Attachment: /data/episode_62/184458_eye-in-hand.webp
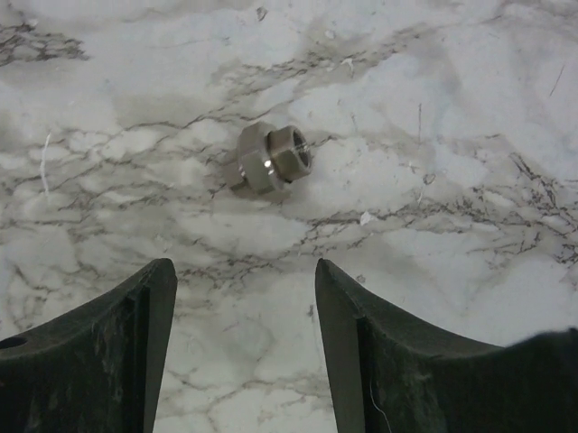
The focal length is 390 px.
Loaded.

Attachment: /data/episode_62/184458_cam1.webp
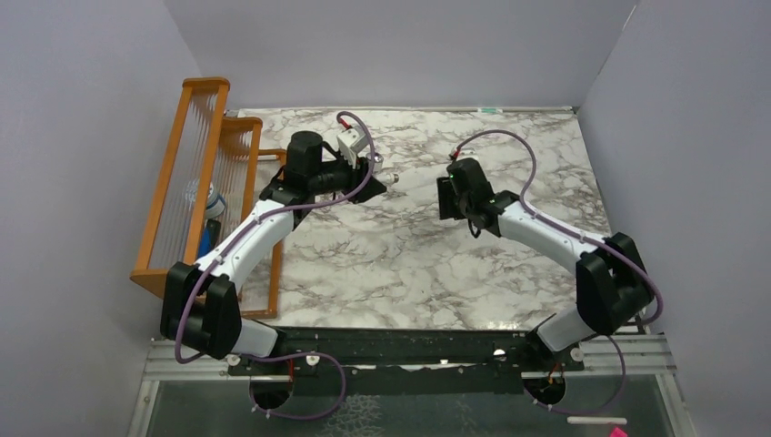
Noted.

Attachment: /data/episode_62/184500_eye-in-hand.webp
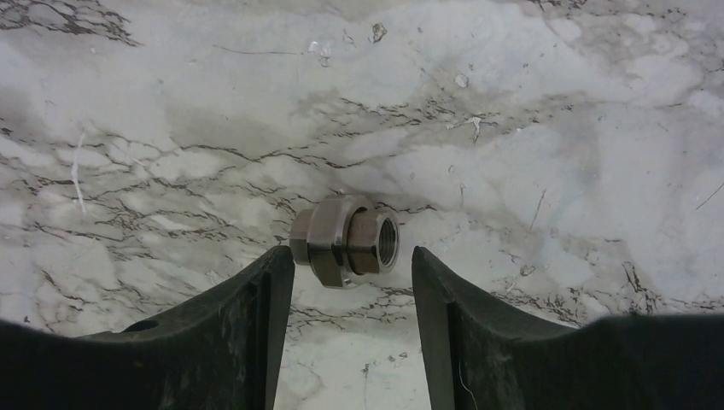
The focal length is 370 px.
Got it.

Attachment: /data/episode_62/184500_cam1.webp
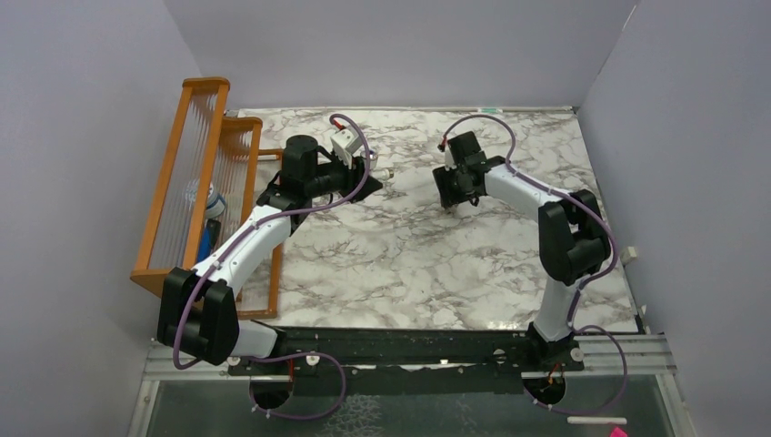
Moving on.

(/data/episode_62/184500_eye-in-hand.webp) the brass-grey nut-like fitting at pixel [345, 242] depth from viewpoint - 6 inches.
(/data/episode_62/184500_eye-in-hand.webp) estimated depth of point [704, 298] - 8 inches.
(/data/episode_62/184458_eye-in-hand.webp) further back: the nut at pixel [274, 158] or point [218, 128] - Point [218, 128].
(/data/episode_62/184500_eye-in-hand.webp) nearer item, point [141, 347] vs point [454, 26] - Point [141, 347].
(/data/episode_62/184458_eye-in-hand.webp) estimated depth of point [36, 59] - 8 inches.
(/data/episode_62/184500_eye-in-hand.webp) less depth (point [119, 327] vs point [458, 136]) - Point [458, 136].
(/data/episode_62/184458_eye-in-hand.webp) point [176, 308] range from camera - 9 inches.
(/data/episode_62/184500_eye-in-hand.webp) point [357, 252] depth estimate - 6 inches.
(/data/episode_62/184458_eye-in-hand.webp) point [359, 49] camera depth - 9 inches.
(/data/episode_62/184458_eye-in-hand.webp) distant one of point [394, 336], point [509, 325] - Point [509, 325].
